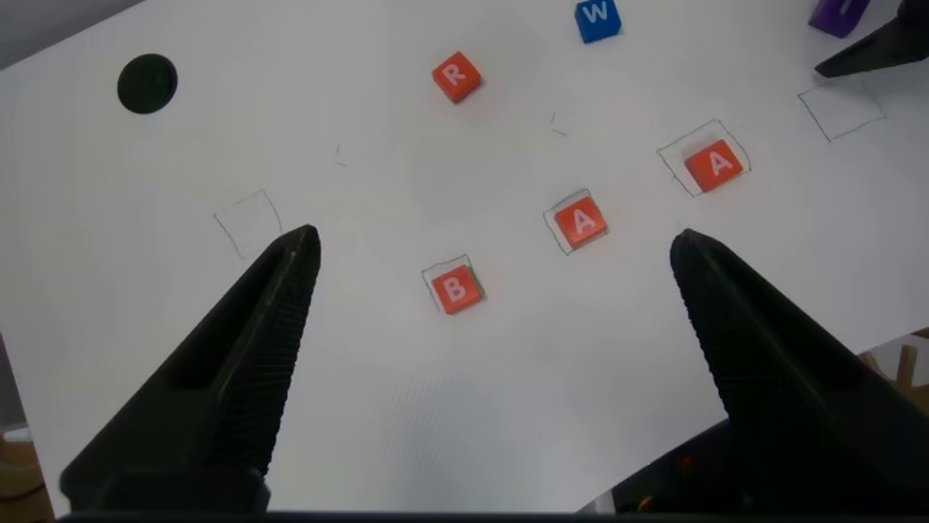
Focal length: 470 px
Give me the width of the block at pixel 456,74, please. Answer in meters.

0.031 m

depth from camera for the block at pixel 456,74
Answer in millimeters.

388 mm

